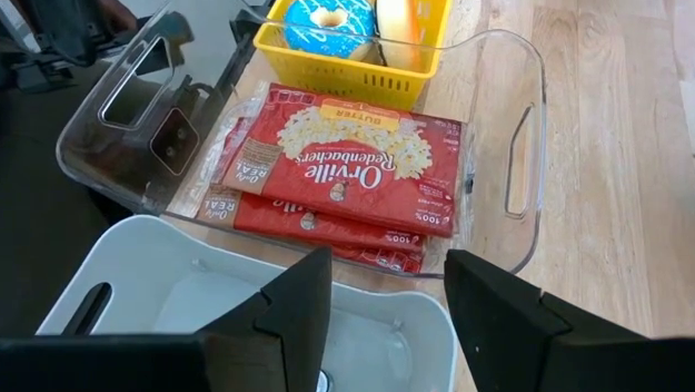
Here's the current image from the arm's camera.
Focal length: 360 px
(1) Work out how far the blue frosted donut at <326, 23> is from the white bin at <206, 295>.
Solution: It's about 0.236m.
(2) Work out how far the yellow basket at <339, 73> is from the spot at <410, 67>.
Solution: It's about 0.059m.
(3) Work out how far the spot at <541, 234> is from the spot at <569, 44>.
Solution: It's about 0.224m.
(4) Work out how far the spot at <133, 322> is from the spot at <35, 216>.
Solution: It's about 0.330m.
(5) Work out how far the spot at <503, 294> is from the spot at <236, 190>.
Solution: It's about 0.209m.
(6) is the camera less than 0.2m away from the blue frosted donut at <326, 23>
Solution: Nope
